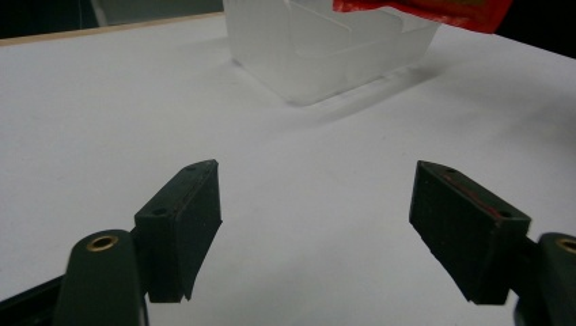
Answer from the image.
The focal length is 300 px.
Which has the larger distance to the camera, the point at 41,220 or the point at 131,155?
the point at 131,155
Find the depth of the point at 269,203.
about 0.193 meters
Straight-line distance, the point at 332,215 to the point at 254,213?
about 0.049 meters
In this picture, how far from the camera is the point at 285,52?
about 0.244 meters
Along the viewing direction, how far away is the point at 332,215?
about 0.190 meters
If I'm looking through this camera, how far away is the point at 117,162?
about 0.206 meters
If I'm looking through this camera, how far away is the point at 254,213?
about 0.186 meters
